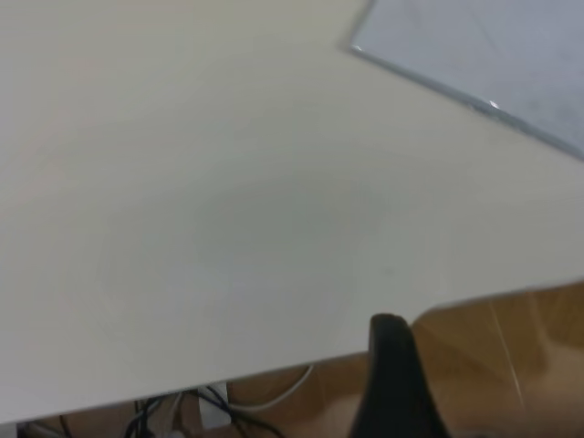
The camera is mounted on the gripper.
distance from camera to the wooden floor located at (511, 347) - 123.5cm
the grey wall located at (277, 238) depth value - No grey wall visible
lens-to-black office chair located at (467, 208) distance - Not in frame
